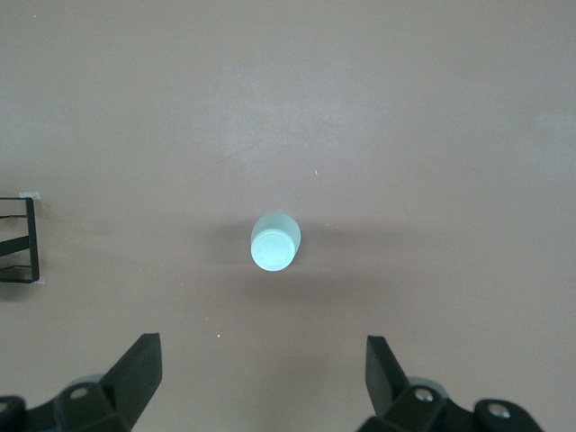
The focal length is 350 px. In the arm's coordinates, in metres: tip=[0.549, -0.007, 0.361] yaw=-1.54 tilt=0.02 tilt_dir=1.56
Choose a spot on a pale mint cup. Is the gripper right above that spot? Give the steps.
Pale mint cup: at (274, 244)
Going straight down, the gripper lands at: (283, 239)
Error right in the picture ≈ -0.011 m
Error up in the picture ≈ -0.007 m
Picture right, in the arm's axes = (cos(yaw), sin(yaw)) = (cos(-1.54), sin(-1.54)) = (0.031, -1.000)
Picture up, in the arm's axes = (-sin(yaw), cos(yaw)) = (1.000, 0.031)
Move = error right × picture right + error up × picture up = -0.011 × (0.031, -1.000) + (-0.007) × (1.000, 0.031) = (-0.007, 0.011) m
Target = tip + move = (0.549, -0.007) + (-0.007, 0.011) = (0.542, 0.004) m
Length of the move = √((-0.007)² + 0.011²) = 0.013 m
Lined up (within 0.02 m)? 0.013 < 0.02, so yes
